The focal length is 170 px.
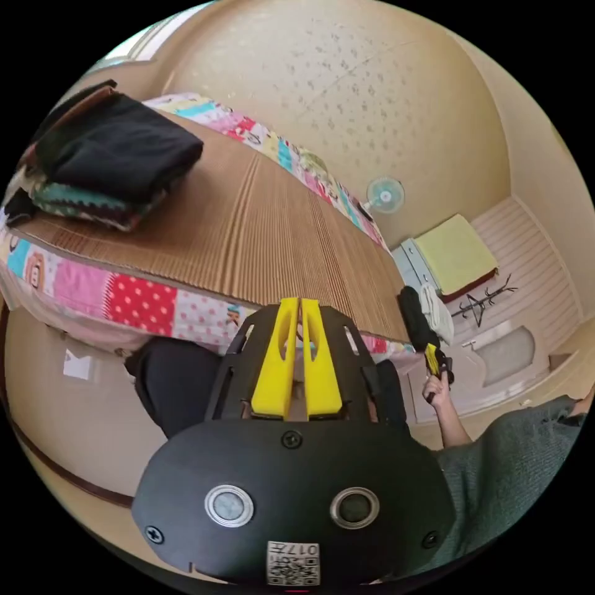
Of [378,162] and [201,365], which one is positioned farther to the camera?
[378,162]

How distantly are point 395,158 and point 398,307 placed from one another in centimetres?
159.9

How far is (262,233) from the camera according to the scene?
433 mm

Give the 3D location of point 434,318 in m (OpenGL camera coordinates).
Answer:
(0.732, -0.083, -0.791)

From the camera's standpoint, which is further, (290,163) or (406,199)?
(406,199)

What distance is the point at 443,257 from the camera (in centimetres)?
190.5

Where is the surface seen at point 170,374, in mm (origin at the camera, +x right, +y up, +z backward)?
(-190, -104, -199)

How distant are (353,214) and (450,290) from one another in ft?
5.620

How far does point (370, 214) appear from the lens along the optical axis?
5.276 ft

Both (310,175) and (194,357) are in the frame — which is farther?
(310,175)

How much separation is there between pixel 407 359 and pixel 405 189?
191.4 centimetres

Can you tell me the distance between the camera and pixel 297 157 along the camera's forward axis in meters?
1.092

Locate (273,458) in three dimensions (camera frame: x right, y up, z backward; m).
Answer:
(-0.008, -0.048, -0.040)

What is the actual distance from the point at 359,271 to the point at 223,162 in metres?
0.728

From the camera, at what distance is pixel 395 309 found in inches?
35.91

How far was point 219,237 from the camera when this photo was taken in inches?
13.04

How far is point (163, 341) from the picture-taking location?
22.3 centimetres

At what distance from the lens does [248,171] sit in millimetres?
539

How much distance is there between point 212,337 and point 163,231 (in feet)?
0.723

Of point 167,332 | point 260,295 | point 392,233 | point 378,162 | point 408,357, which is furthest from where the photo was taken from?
point 392,233

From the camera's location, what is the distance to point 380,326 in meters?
0.674

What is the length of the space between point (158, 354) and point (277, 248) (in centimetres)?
36.3

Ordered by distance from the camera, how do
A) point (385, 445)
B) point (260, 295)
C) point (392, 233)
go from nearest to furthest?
point (385, 445) < point (260, 295) < point (392, 233)
